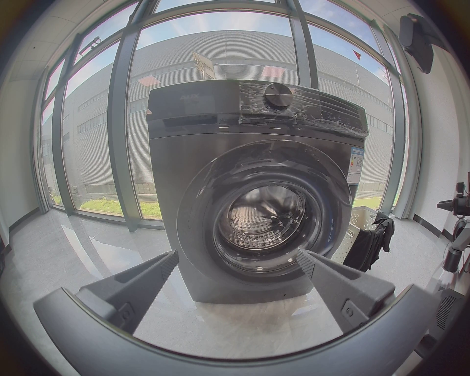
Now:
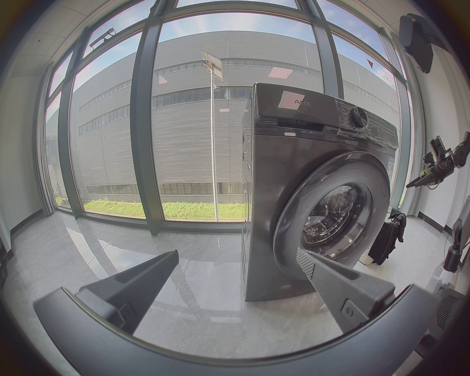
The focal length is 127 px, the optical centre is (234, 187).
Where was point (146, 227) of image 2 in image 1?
[124, 224]
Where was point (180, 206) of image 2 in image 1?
[157, 205]
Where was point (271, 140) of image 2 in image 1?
[161, 142]
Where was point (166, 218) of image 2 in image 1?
[144, 216]
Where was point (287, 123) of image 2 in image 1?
[174, 123]
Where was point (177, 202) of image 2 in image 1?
[155, 201]
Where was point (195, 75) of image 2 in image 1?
[165, 78]
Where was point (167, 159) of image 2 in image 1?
[141, 160]
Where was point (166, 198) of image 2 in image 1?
[144, 197]
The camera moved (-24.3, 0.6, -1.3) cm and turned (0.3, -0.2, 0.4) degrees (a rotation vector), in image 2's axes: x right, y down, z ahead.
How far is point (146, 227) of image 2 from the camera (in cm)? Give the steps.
Same point in image 1: (124, 224)
Lens distortion: too large to triangulate
Depth by eye ≈ 104.2 cm
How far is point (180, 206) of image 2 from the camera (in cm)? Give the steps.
Same point in image 1: (157, 205)
Lens distortion: too large to triangulate
Depth by eye ≈ 105.4 cm
